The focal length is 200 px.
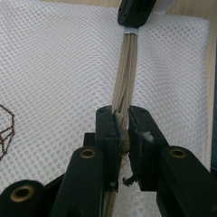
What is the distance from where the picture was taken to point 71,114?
6.00 inches

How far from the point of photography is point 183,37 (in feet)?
0.581

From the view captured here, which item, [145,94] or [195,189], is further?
[145,94]

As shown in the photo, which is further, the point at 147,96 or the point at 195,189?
the point at 147,96

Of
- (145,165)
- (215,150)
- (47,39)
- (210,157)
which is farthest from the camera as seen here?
(215,150)

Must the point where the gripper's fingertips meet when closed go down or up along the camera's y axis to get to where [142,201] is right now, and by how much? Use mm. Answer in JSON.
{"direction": "down", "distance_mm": 42}

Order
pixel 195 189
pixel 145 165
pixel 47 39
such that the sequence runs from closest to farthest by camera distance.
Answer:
pixel 195 189, pixel 145 165, pixel 47 39

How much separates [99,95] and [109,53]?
1.69 inches

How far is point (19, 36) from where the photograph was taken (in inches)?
7.23

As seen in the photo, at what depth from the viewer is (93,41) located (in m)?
0.183

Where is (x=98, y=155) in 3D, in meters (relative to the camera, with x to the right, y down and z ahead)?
(-0.004, 0.017, 0.071)

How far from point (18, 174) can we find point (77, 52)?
111 mm

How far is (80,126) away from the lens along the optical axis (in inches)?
5.83

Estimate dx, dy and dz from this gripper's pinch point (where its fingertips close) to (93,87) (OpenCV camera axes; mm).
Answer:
(-20, -25, 49)

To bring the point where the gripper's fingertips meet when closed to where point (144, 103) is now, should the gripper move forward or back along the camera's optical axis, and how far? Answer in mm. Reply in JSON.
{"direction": "forward", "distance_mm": 39}

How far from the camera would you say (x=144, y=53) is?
17.4 cm

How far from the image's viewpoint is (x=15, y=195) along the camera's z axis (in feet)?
0.185

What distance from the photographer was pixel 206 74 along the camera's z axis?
17.9 centimetres

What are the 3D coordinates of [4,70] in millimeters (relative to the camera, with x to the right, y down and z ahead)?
(-90, -33, 168)

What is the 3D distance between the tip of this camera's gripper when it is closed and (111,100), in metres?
0.045

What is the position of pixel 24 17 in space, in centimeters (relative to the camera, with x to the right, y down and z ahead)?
(-8.3, -9.1, 19.3)

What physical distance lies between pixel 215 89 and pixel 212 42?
0.068m

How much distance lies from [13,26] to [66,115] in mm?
109

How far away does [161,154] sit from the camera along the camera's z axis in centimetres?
7.1

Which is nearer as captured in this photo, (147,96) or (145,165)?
(145,165)

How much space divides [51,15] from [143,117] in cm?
16.0
